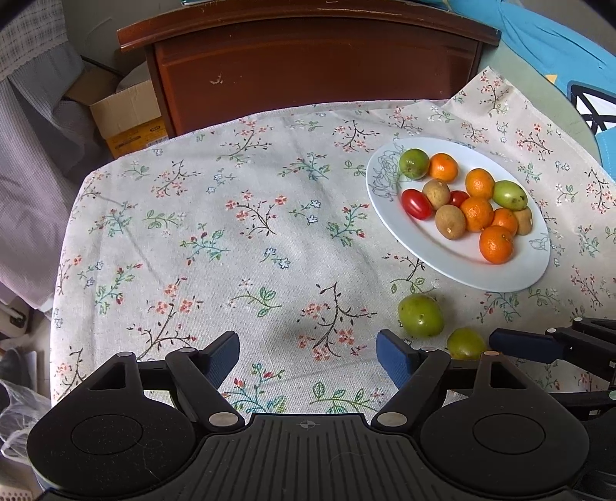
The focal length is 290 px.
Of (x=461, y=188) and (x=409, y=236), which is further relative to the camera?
(x=461, y=188)

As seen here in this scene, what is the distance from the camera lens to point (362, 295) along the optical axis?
0.660ft

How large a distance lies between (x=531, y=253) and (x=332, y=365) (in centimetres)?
21.3

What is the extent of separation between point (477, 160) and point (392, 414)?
332 mm

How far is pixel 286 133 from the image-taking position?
300 mm

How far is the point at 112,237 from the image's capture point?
22.6 centimetres

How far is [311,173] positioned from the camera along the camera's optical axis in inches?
10.65

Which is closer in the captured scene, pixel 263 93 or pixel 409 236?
pixel 409 236

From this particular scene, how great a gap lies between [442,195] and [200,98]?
28.0 centimetres

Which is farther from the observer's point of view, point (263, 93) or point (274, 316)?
point (263, 93)

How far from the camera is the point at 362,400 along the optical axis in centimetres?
16.0

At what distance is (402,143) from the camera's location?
0.287 m

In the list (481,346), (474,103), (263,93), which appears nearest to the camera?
(481,346)

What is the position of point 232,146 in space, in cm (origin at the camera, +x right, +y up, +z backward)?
(-8.5, 13.4, -29.5)

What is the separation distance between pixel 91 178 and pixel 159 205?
12.7cm

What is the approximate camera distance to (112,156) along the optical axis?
40.7cm

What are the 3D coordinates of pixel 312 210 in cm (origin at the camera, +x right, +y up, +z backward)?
(0.3, 4.7, -24.3)

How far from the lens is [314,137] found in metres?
0.300

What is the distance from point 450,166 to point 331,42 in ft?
0.642

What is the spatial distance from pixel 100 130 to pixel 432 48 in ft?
1.699

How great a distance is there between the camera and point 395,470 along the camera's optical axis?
0.140ft

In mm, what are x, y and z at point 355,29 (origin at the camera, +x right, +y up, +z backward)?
(55, 274, -247)

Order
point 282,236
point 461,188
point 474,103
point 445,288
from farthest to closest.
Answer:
point 474,103, point 461,188, point 282,236, point 445,288
